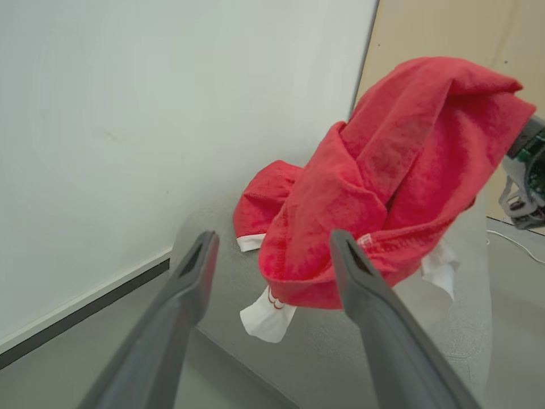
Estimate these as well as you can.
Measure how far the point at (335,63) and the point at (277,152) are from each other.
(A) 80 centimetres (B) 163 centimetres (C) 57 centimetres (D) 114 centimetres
C
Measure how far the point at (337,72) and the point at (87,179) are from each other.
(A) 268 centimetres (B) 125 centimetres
B
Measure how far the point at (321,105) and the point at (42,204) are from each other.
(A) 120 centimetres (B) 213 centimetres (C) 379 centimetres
A
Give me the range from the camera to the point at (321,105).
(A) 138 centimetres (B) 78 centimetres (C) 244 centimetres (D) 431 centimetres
A
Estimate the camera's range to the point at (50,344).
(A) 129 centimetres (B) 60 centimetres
B
